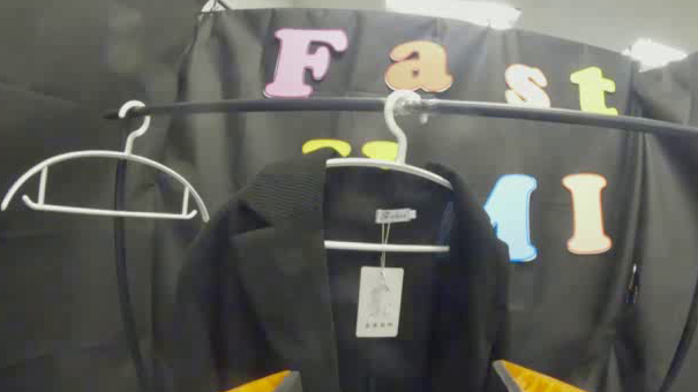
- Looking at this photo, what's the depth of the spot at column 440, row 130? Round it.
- 121 centimetres.
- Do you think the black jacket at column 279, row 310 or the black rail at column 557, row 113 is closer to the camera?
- The black jacket.
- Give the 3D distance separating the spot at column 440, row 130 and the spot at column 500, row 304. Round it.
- 92 centimetres.
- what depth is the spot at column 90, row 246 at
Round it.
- 87 centimetres.
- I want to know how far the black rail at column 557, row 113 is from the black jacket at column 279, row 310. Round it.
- 37 centimetres.
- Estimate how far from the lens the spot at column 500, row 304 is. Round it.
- 39 centimetres.
